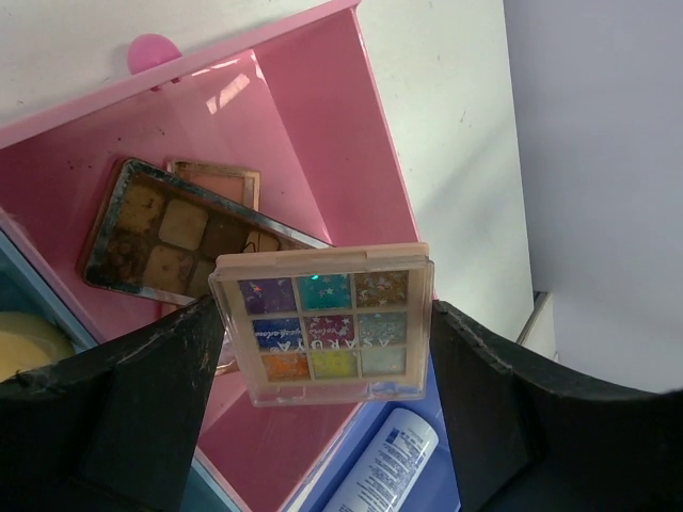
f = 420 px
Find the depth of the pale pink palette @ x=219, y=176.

0.205 m

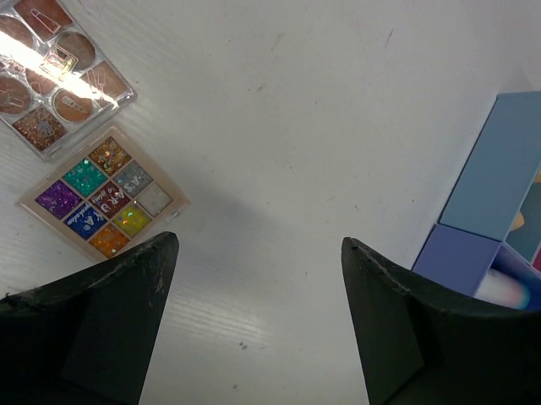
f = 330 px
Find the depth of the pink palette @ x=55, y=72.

0.178 m

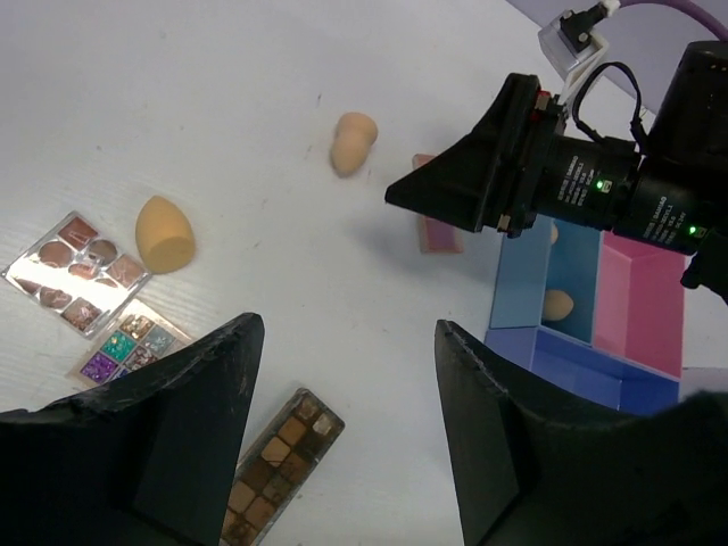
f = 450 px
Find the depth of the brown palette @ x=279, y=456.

0.363 m

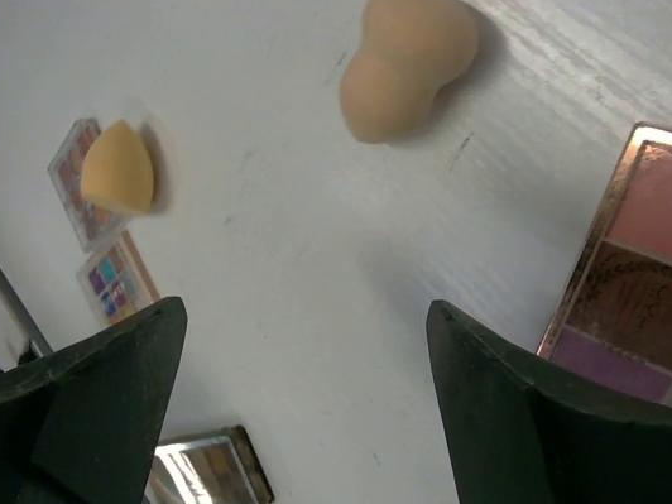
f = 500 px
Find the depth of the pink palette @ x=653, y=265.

0.150 m

